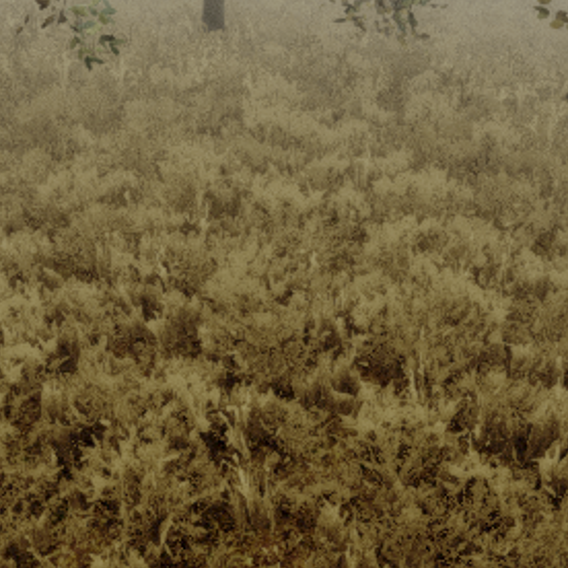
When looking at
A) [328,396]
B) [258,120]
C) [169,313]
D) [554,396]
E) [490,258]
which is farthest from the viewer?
[258,120]

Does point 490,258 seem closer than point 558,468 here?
No

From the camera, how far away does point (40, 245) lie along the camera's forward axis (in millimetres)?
5683

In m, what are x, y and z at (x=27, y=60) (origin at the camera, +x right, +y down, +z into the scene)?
(-3.23, -2.85, 9.44)

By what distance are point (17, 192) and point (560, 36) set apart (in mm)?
11344

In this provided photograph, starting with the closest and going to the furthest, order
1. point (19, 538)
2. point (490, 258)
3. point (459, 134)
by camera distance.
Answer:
point (19, 538) → point (490, 258) → point (459, 134)

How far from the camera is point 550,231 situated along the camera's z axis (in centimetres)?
648

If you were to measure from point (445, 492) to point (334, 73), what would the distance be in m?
8.95

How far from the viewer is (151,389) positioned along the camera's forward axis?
12.8 feet

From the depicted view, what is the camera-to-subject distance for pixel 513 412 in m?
4.12

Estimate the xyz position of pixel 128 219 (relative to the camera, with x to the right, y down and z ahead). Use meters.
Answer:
(-1.27, -0.52, 5.92)

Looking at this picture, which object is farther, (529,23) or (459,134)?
(529,23)

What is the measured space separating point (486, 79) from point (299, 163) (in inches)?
162

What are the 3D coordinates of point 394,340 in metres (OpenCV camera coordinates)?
(0.80, 0.41, 4.58)

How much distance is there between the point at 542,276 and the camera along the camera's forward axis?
556cm

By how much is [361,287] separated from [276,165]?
2575mm

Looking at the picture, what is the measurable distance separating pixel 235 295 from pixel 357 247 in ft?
4.94

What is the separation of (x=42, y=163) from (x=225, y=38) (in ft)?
19.6

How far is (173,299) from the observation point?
5032 millimetres

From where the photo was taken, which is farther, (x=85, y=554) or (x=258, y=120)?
(x=258, y=120)

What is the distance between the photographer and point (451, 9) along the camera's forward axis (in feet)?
50.7

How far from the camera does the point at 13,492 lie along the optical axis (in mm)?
3680

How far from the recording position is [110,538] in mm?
3608
